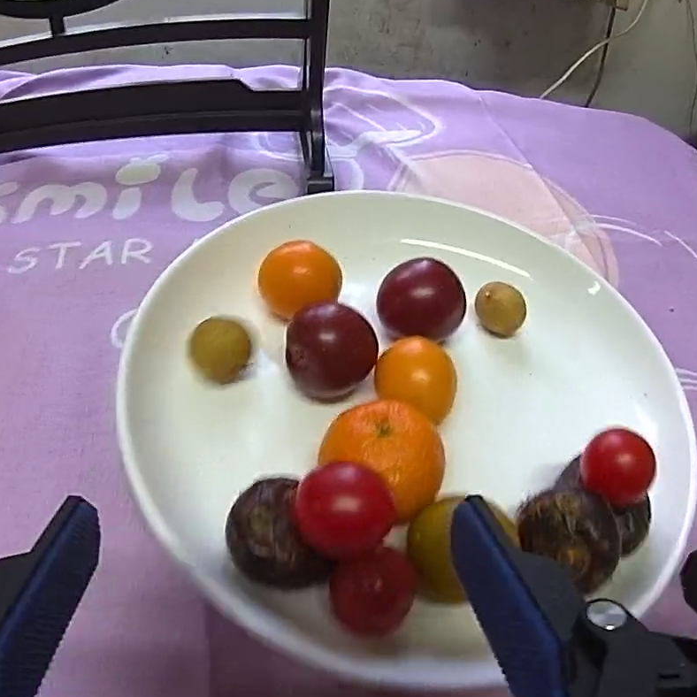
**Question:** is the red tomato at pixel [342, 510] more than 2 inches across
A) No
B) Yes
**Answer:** A

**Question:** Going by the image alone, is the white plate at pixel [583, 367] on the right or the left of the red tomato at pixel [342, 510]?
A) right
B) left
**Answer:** A

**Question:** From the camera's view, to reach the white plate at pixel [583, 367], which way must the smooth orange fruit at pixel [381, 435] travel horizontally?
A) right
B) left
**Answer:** A

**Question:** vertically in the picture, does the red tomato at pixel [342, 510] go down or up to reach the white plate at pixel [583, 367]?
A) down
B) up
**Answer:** B

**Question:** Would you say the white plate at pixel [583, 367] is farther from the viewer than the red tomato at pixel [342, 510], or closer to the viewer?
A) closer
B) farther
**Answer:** B

